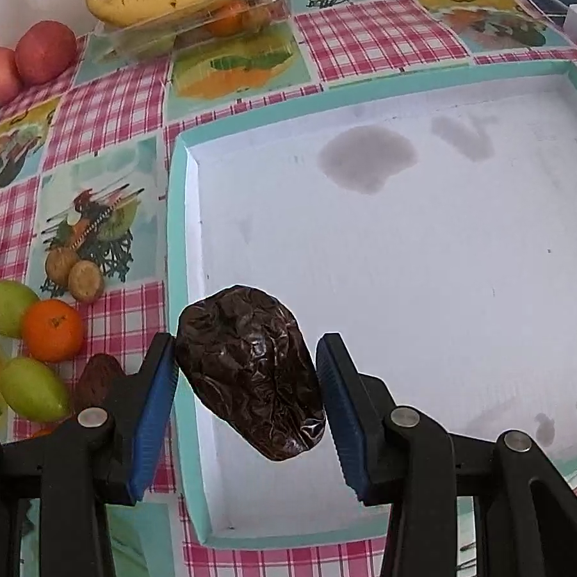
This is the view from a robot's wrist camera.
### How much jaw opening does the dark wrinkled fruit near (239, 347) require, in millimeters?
Best guess: 33 mm.

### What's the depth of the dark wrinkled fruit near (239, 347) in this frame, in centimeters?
Around 9.8 cm.

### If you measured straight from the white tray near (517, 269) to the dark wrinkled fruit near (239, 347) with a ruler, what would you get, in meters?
They're about 0.167 m apart.

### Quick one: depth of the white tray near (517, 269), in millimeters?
The depth is 174 mm.

